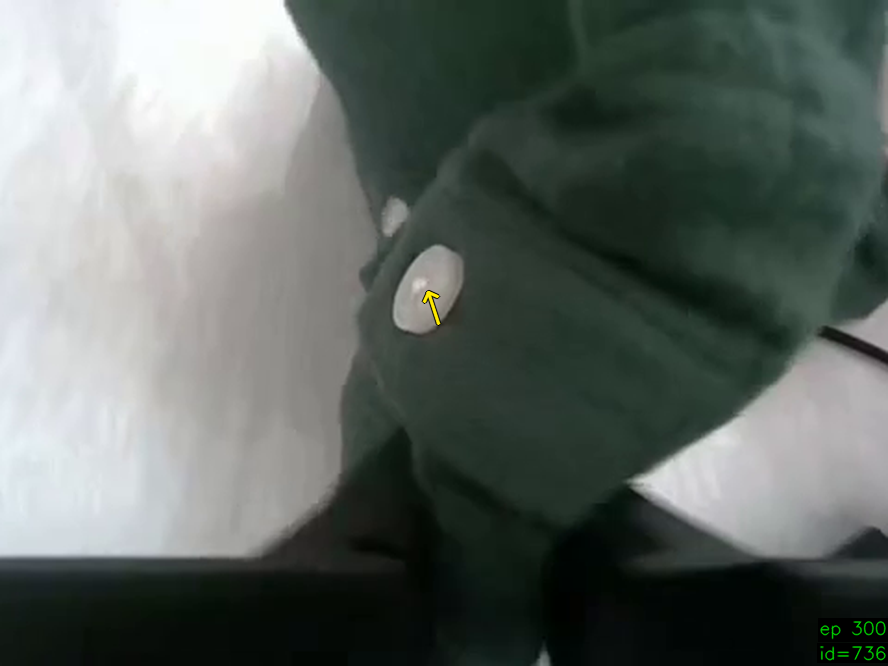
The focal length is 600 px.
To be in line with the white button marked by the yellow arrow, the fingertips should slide 0.8 cm left.
